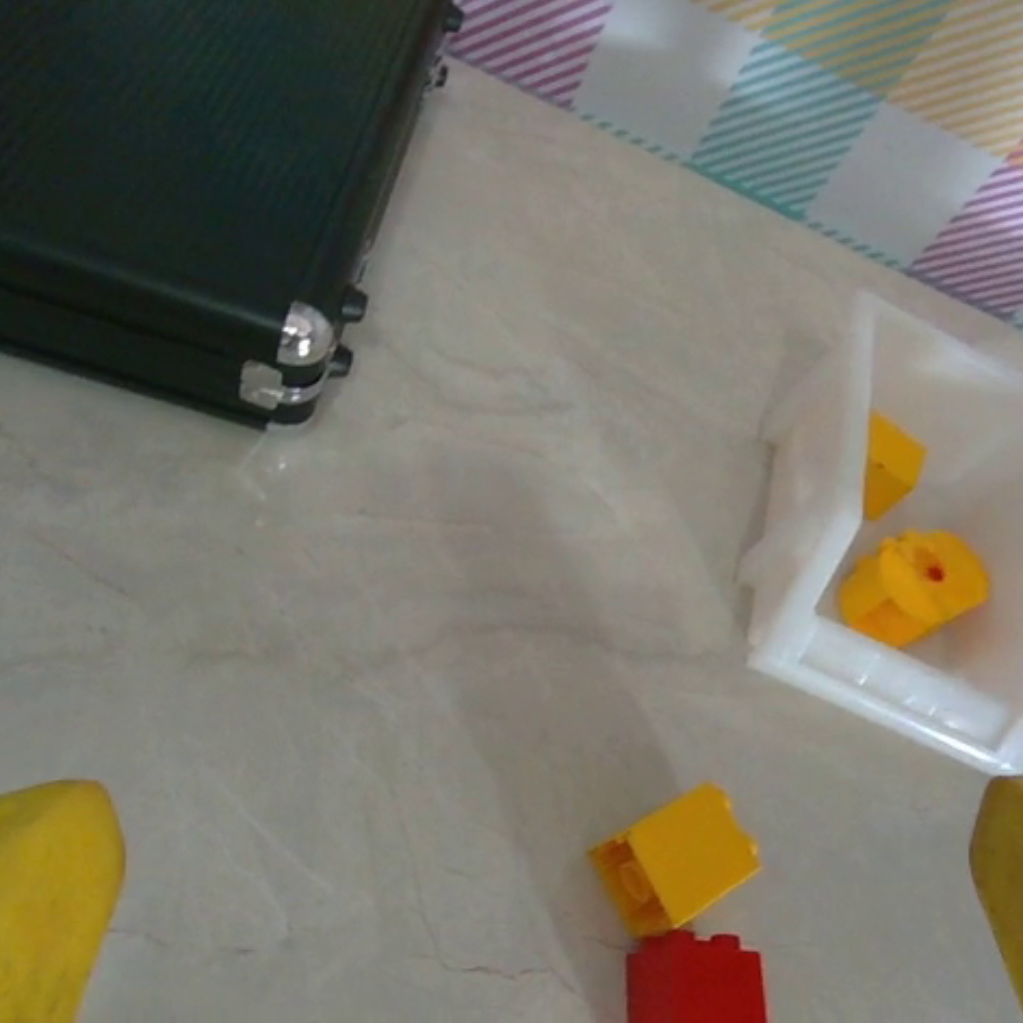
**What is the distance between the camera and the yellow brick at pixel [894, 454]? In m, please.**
I'd say 0.407 meters.

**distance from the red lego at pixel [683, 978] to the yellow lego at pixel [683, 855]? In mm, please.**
That's roughly 35 millimeters.

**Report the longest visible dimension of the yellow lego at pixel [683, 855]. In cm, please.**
About 4.8 centimeters.

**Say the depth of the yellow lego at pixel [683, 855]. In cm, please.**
The depth is 26.7 centimeters.

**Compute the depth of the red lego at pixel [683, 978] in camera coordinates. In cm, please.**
About 24.9 centimeters.

